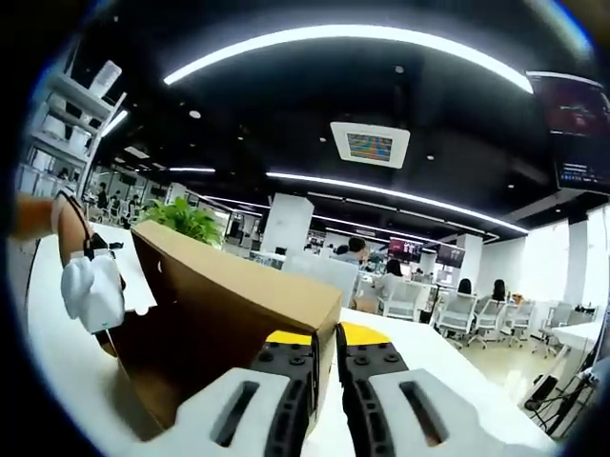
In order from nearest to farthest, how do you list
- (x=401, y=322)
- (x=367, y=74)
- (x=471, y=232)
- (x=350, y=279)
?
(x=401, y=322), (x=350, y=279), (x=367, y=74), (x=471, y=232)

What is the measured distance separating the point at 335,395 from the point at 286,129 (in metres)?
3.091

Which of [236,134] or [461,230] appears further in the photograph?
[461,230]

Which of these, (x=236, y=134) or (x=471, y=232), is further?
(x=471, y=232)

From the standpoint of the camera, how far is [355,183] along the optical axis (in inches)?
152.66

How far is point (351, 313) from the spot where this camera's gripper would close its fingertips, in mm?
863

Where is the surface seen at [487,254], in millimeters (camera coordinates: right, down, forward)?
(4559, 613, 4012)

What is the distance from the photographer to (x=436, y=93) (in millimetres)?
1459

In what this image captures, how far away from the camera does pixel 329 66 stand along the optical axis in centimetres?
152.0

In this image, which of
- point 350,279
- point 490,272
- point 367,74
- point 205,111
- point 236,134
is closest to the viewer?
point 350,279

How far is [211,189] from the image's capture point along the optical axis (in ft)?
15.003

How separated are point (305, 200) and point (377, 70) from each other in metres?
3.483

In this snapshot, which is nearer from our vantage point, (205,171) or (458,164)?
(458,164)

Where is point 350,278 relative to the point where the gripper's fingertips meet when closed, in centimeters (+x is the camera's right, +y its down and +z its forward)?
(17.2, 21.8, 102.7)

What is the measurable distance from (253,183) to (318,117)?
107.55 inches

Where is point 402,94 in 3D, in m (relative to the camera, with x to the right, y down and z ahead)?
(0.891, -1.469, 1.643)

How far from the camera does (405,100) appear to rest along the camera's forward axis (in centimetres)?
170.8

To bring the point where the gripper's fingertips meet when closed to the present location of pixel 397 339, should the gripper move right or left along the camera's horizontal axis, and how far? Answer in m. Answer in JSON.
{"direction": "right", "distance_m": 0.286}

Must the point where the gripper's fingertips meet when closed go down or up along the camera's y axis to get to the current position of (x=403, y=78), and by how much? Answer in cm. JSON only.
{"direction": "up", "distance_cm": 159.3}

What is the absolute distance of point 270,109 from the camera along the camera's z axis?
7.653 ft

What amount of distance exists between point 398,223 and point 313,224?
2.056m

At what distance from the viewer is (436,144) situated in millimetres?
2184

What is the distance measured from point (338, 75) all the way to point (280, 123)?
122.9 cm

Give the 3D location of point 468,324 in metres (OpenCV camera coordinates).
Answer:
(2.038, 1.260, 1.968)

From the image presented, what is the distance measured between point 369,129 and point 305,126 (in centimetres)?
94.2

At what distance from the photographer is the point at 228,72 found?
5.472ft

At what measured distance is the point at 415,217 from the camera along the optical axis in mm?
4454
